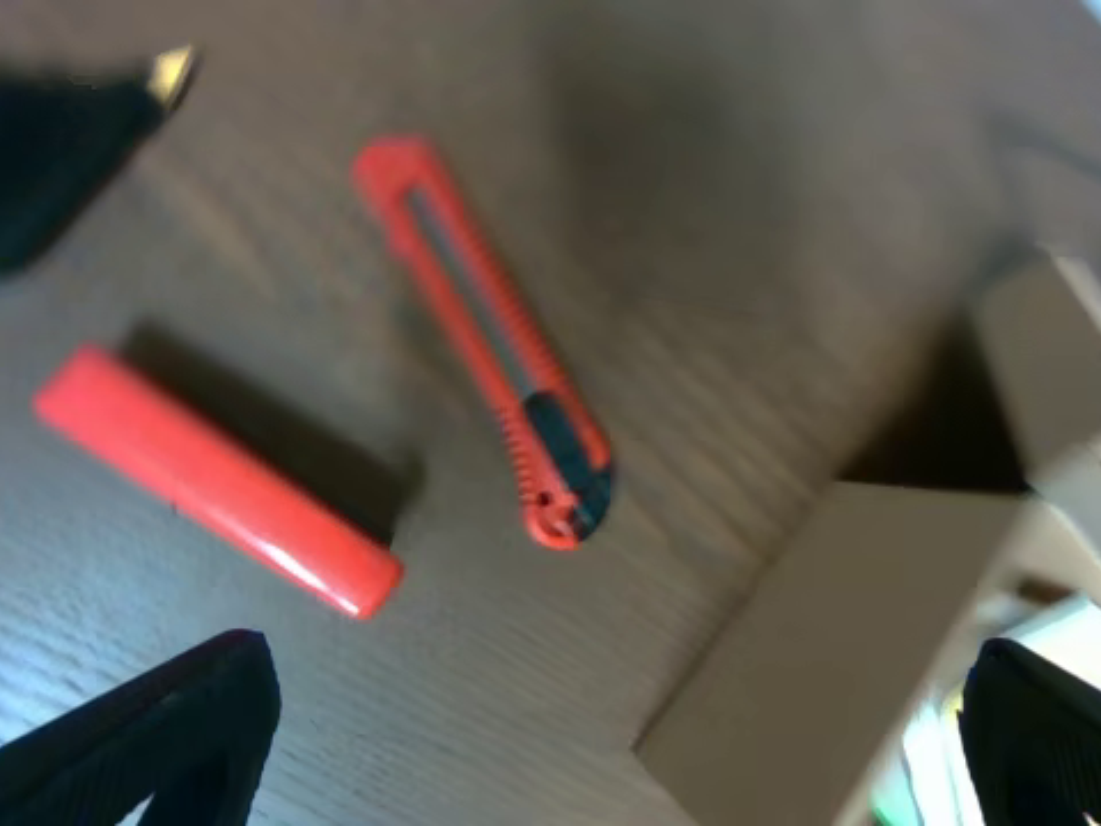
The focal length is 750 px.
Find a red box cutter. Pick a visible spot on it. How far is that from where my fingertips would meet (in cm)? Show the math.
Where the fingertips would meet: pixel (609, 678), depth ≈ 9.5 cm
Red box cutter: pixel (551, 432), depth ≈ 25.5 cm
Forward = object depth − fingertip depth = 25.5 − 9.5 = 16.0 cm
Right of the fingertips ≈ -2.1 cm
Down from the fingertips ≈ -2.8 cm
Straight-line distance = √(forward² + right² + down²) = √(16.0² + (-2.1)² + (-2.8)²) = 16.4 cm
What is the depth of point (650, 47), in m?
0.286
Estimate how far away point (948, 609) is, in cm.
21.1
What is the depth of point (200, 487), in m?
0.196
